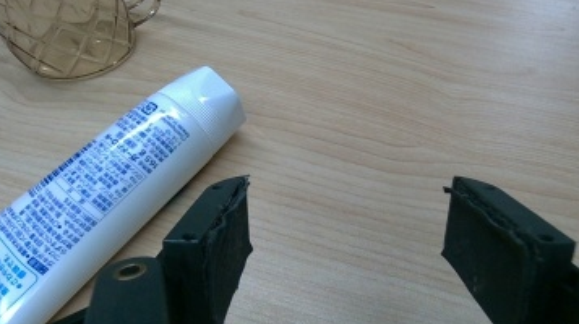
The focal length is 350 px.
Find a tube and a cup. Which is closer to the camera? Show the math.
Tube: pixel (54, 237), depth ≈ 12.8 cm
Cup: pixel (65, 25), depth ≈ 19.5 cm
Compare the depths: 12.8 < 19.5
Answer: tube
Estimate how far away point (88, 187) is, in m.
0.135
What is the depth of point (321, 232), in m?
0.159
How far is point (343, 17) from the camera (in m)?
0.265
